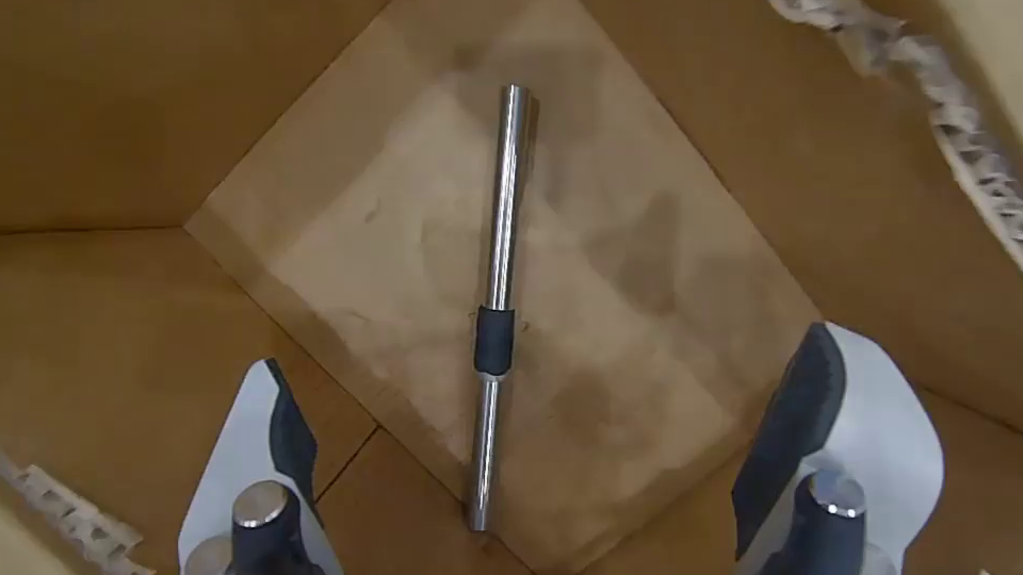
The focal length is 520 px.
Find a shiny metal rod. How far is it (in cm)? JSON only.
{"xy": [515, 108], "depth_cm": 23.3}
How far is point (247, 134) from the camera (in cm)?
23.9
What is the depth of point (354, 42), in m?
0.24
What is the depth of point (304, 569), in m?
0.07
